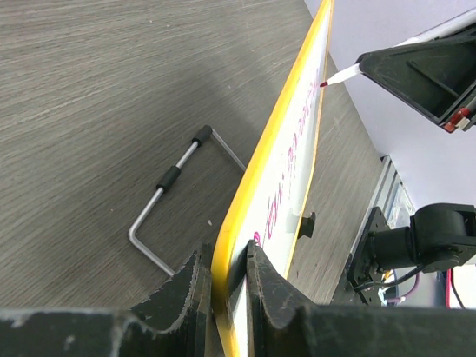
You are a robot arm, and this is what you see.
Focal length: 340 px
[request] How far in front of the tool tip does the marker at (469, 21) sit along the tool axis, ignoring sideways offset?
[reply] 18.6 cm
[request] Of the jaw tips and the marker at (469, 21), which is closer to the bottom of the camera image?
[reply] the jaw tips
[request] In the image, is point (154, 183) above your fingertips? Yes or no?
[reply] yes
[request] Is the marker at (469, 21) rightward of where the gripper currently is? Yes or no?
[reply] yes
